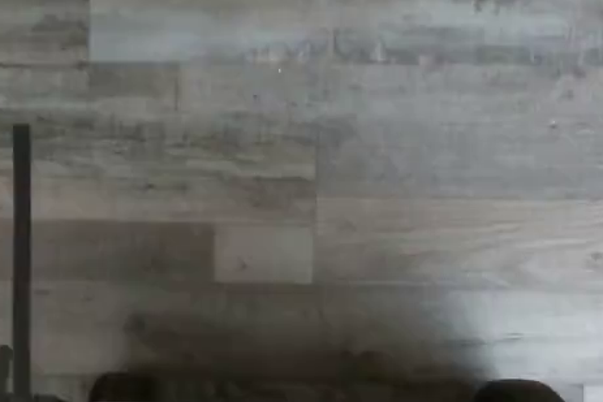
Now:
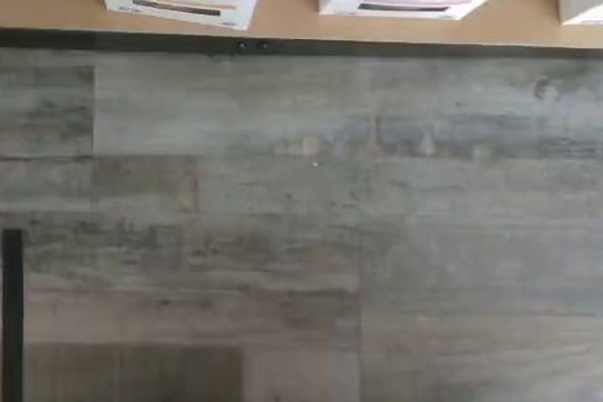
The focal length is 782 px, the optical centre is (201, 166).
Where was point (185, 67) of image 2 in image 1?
out of view
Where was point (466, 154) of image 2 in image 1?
[413, 61]
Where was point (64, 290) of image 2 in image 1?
[65, 176]
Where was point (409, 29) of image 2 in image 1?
out of view
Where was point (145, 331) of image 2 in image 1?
[133, 210]
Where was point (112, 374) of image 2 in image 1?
[106, 245]
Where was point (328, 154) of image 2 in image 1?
[292, 61]
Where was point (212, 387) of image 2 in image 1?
[190, 257]
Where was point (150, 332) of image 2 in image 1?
[137, 211]
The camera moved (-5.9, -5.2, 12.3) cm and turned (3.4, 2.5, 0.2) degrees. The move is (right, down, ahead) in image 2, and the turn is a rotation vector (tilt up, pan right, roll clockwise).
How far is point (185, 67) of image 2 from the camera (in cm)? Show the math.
Same point in image 1: out of view, so can't triangulate
Depth ≈ 73.2 cm
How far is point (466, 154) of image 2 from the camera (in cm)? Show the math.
Same point in image 1: (413, 61)
Lens distortion: small
Without the rotation = (413, 61) rotated by (-3.4, -2.5, -0.2) degrees = (375, 108)
Parallax in x = 375 − 466 = -91 px
Pixels from centre = 375 − 201 = 174 px
Depth = (focal length × move right − pixels from centre × move ahead) ÷ parallax = (782 × (-5.9) − 174 × 12.3) ÷ (-91) = (-4613.8 − 2140.2) ÷ (-91) = -6754 ÷ (-91) = 74.2 cm
